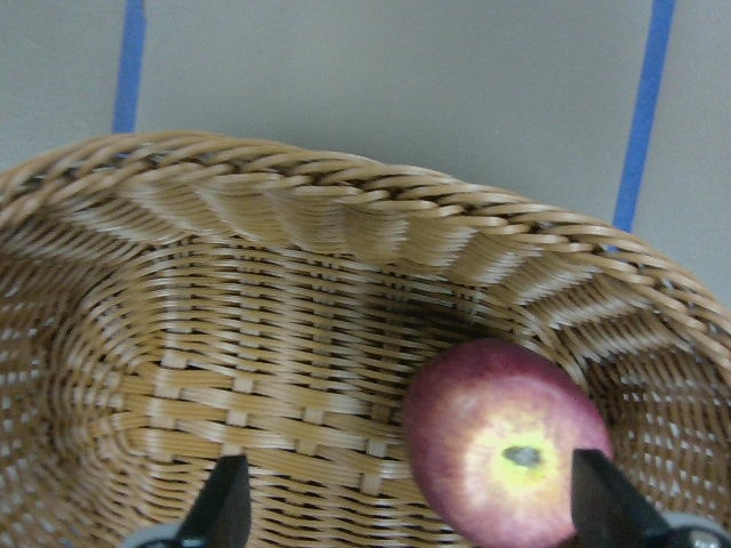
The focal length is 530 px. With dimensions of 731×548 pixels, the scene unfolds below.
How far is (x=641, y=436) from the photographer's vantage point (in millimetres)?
232

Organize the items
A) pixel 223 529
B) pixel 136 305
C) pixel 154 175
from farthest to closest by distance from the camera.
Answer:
pixel 136 305, pixel 154 175, pixel 223 529

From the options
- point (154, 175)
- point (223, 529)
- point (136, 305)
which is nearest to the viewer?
point (223, 529)

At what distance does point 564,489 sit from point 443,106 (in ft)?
0.541

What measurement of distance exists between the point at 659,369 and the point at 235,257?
181 mm

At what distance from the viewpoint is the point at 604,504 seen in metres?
0.124

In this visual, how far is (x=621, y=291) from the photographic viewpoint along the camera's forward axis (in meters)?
0.189

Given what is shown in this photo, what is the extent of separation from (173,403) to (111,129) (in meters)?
0.127

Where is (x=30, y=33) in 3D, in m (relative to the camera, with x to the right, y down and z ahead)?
(-0.150, -0.107, 0.234)

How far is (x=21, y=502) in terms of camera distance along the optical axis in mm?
222

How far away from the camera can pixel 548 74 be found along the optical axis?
0.242 meters

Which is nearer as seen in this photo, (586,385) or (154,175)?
(154,175)

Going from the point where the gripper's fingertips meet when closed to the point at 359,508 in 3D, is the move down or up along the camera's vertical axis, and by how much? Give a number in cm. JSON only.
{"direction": "down", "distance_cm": 4.9}

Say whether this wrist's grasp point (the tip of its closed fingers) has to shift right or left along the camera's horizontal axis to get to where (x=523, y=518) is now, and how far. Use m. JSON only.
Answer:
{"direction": "right", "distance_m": 0.042}

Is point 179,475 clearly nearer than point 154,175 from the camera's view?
No

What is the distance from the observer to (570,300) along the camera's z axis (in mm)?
215

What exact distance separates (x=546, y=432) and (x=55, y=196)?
180mm

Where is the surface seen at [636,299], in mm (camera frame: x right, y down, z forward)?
(95, 9, 189)

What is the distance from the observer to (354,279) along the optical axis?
0.234 m

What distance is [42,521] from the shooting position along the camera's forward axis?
0.743ft

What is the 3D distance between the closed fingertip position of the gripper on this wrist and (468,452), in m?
0.032

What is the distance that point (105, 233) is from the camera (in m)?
0.208

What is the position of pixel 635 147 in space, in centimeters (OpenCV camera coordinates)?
(12.4, -5.9, 24.7)

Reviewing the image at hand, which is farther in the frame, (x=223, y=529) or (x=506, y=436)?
(x=506, y=436)

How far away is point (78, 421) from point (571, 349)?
0.737ft

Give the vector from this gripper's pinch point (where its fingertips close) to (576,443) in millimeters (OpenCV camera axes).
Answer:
(60, 1, 22)

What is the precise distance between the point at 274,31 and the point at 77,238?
0.122 m
